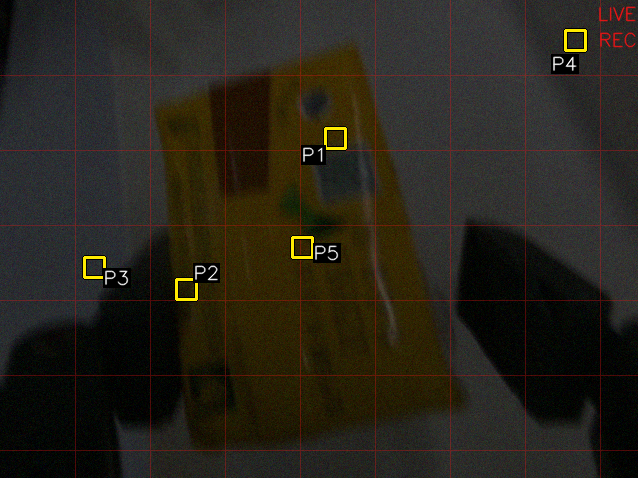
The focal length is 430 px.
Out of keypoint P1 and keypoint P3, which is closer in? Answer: Keypoint P1 is nearer.
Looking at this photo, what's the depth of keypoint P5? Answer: It's roughly 6.8 cm from the lens.
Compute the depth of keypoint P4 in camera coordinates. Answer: Looks like 17.8 cm.
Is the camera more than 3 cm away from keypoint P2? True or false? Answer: True
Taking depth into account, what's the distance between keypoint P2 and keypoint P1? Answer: They're about 3.5 cm apart.
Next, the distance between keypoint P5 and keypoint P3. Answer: ~16.3 cm
